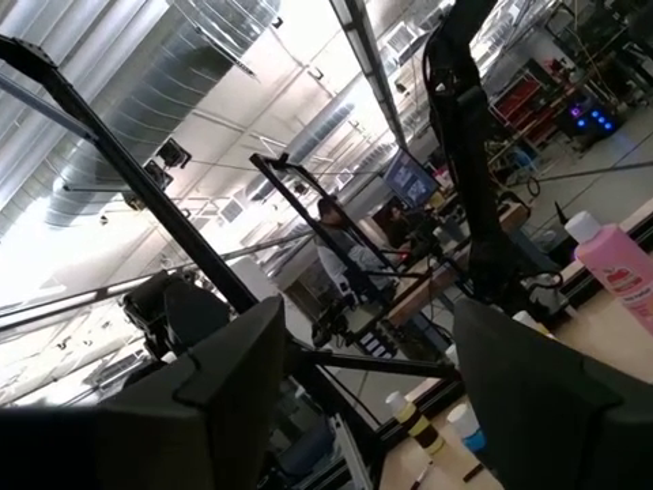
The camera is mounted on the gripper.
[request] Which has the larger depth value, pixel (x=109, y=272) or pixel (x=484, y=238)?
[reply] Pixel (x=109, y=272) is the more distant one.
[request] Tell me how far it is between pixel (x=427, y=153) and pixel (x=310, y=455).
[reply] 343 centimetres or so.
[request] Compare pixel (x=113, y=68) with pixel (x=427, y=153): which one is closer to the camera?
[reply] Pixel (x=113, y=68) is closer.
